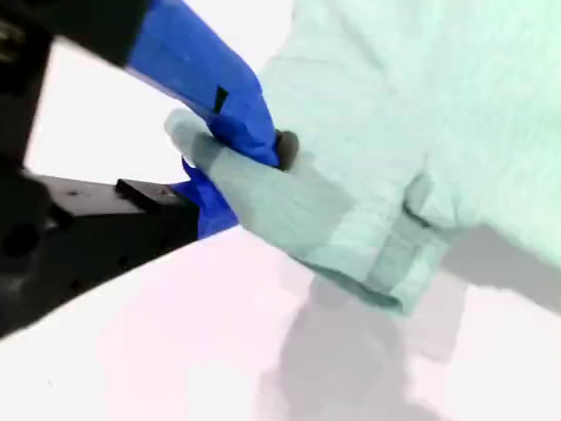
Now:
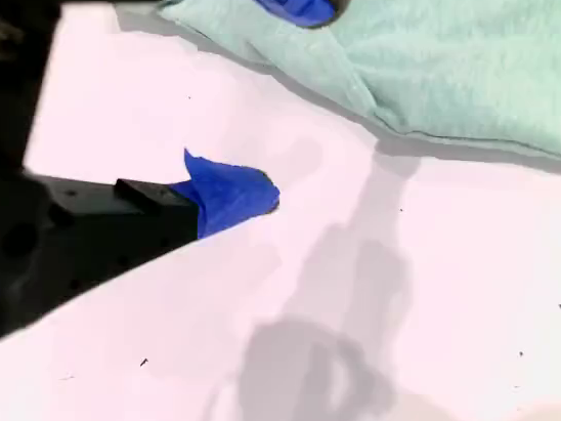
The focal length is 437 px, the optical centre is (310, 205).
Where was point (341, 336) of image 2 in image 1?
out of view
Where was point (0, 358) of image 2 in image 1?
[200, 415]
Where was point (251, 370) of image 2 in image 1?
out of view
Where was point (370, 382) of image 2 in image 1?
out of view
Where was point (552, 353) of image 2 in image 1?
out of view
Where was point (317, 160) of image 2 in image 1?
out of view
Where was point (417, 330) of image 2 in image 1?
out of view
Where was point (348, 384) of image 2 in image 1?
out of view
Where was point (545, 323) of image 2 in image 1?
out of view
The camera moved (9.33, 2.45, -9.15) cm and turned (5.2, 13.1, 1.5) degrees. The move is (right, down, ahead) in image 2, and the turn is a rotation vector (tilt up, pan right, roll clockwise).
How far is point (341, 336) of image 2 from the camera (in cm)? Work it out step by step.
Match in image 1: out of view, so can't triangulate
Depth ~ 16.1 cm
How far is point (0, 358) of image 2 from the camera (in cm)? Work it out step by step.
Match in image 1: (200, 415)
Lens distortion: too large to triangulate
Depth ~ 26.9 cm
